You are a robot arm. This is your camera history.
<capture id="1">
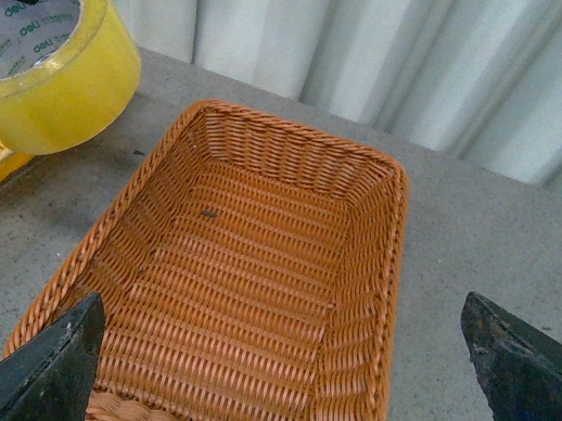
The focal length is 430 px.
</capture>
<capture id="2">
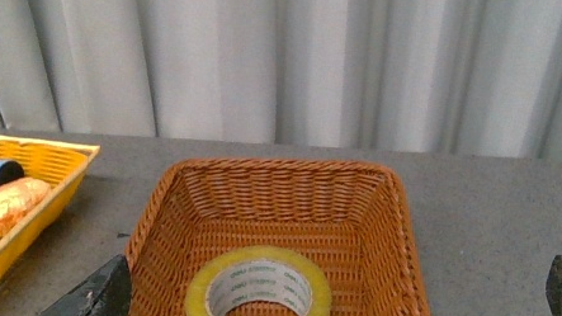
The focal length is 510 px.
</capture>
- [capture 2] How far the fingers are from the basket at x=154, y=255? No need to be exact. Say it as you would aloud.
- three hundred seventy-two millimetres
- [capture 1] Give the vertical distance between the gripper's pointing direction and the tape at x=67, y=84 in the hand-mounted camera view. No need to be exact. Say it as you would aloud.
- up twelve millimetres
